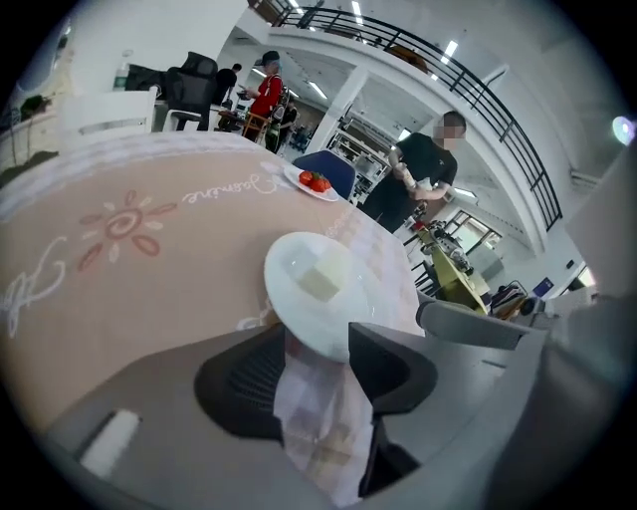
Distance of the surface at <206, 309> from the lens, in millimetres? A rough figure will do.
85 mm.

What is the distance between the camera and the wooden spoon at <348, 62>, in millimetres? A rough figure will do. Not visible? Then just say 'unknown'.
unknown

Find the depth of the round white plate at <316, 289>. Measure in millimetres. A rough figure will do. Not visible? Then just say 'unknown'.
139 mm.

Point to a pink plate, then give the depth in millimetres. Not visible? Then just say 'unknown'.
unknown

